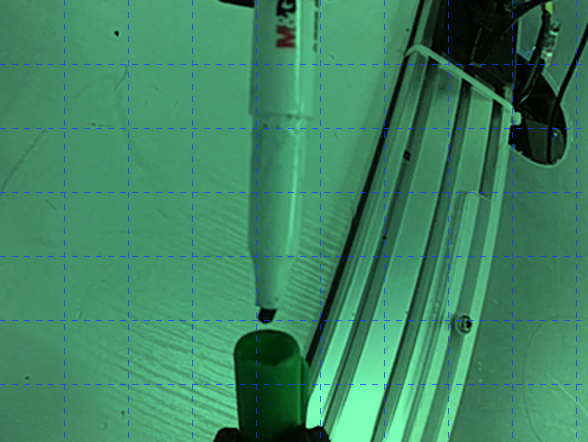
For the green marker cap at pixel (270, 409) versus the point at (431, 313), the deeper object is the point at (431, 313).
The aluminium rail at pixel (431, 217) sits 30.3 cm from the camera.
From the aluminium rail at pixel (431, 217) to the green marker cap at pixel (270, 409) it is 23.7 cm.
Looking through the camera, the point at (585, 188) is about 37.3 cm away.
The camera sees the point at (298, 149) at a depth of 7.7 cm.
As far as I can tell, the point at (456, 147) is 32.8 cm from the camera.
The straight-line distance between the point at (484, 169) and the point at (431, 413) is 15.8 cm.
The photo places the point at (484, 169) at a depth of 33.1 cm.
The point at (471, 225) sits 31.0 cm from the camera.
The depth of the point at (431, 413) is 26.6 cm.
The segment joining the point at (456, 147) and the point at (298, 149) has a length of 27.4 cm.
